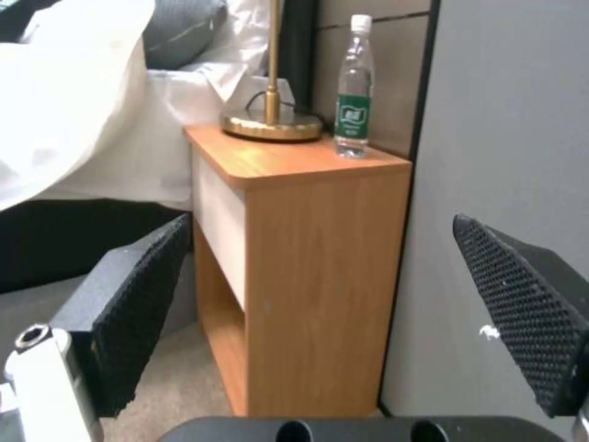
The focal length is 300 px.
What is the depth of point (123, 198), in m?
0.72
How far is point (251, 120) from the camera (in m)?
0.64
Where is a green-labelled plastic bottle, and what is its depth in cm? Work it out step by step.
Pixel: (353, 93)
Edges: (338, 84), (373, 87)
Size in the image = √((373 - 338)² + (87 - 84)²) = 35 px
Physical size ≈ 5.7 cm
Depth = focal length × physical size / size in the image = 300 × 5.7 / 35 = 48.9 cm
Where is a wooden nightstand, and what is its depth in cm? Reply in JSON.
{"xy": [307, 245], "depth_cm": 47.8}
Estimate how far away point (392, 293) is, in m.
0.61
